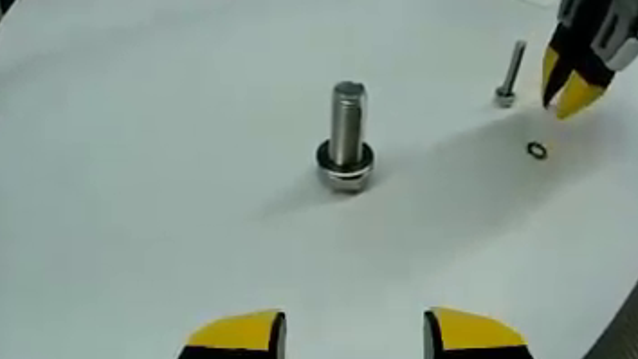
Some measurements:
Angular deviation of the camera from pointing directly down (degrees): 43°
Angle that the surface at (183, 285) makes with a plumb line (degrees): 90°
